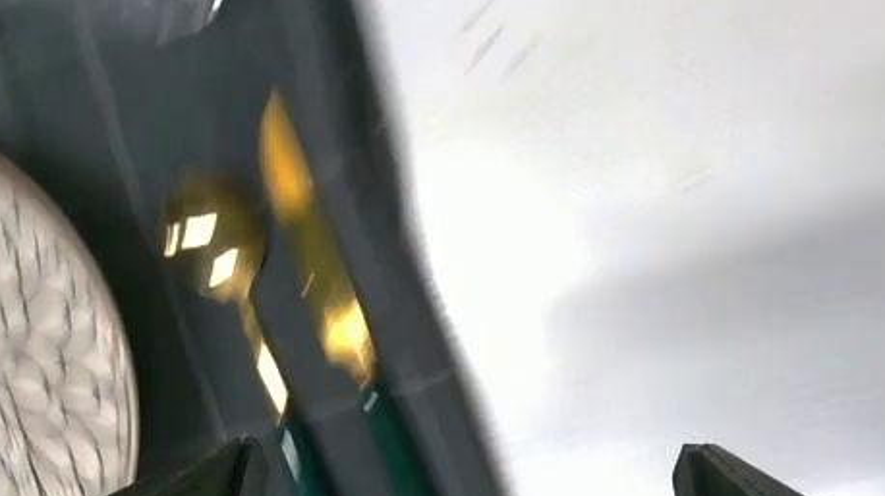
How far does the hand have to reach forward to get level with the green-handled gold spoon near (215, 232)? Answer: The green-handled gold spoon near (215, 232): 147 mm.
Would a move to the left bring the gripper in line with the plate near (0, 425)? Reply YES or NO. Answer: YES
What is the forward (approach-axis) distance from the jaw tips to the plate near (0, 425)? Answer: 111 mm or so.
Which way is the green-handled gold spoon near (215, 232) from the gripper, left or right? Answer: I'm going with left.
